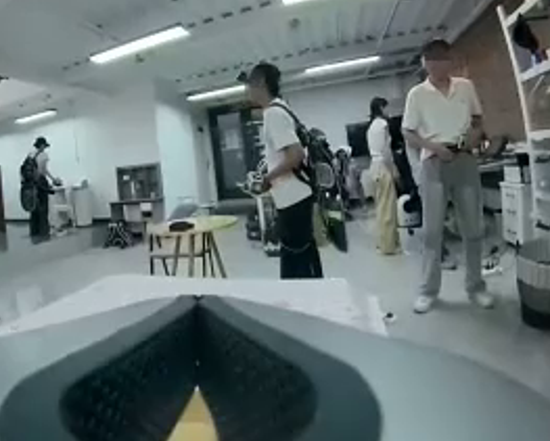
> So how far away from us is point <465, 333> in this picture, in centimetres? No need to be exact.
187cm
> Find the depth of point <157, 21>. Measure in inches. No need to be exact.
122in
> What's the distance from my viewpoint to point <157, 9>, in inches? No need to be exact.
111in
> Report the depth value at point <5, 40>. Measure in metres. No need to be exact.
2.48m
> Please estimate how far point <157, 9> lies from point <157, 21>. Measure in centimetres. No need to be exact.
29cm
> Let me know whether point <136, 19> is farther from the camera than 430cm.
no
